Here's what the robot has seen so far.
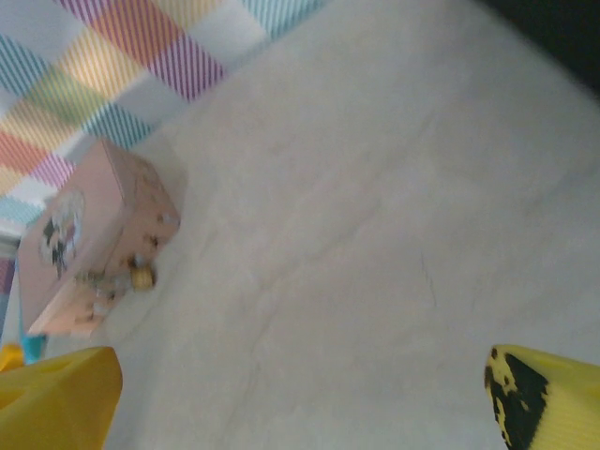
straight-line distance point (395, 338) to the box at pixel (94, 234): 37.7cm
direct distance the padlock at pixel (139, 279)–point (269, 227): 20.5cm
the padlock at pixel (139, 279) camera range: 48.9cm
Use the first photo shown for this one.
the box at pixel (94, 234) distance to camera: 45.7cm
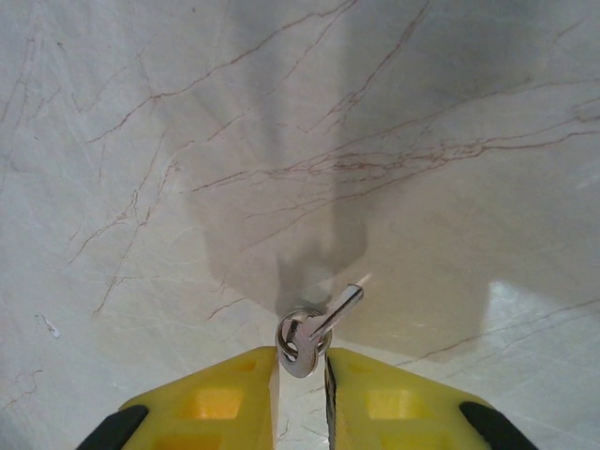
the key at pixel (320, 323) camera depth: 9.6cm
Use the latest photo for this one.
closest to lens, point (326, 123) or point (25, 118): point (326, 123)
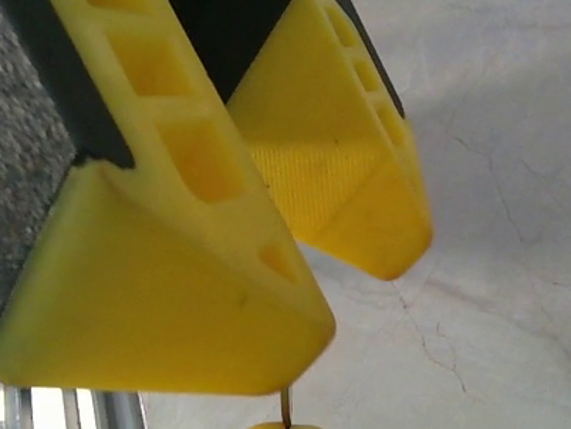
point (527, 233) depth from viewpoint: 28.2cm
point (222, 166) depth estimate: 6.8cm
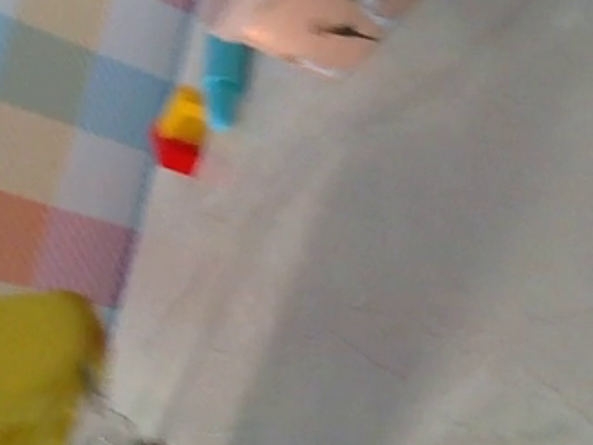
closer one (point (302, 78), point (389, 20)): point (389, 20)
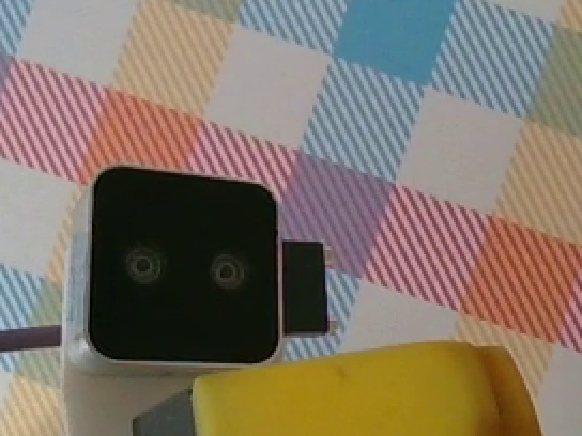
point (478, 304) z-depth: 70.8cm
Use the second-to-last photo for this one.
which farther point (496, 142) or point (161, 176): point (161, 176)
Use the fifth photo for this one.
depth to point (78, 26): 75.8cm
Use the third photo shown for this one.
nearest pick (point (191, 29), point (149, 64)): point (149, 64)
